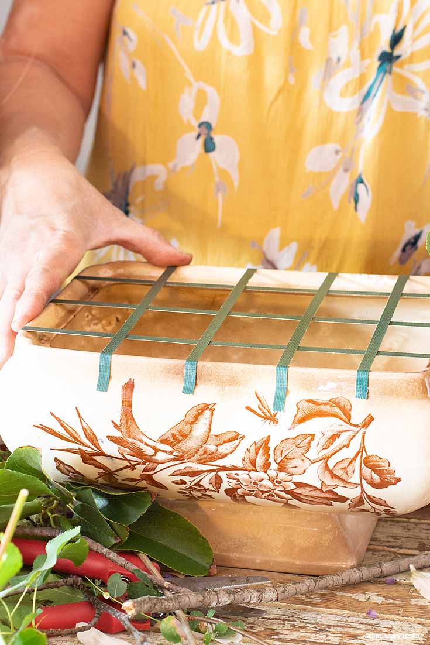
What depth does the camera see the green floral tape at (127, 329) at? -> 684 mm.
If I'm looking through this camera, how far away is the red-handled pruning shears at (90, 571)? -> 626 mm.
Guess how far the tureen footed base at (280, 537) is from the lens. -> 691 mm.
Looking from the camera, how much further away is point (246, 302) than point (342, 446)? -> 137 mm.
From where this photo was taken, how far away is the bare twig at (99, 549)? -> 628 mm.
Compute the depth of the grid of green tape at (259, 315) in camera coordinates. -> 698 mm.
Has point (274, 516) got more than 1000 mm of space between it and the camera? -> Nope.
More than 1200 mm between the camera and point (385, 119)? -> Nope.
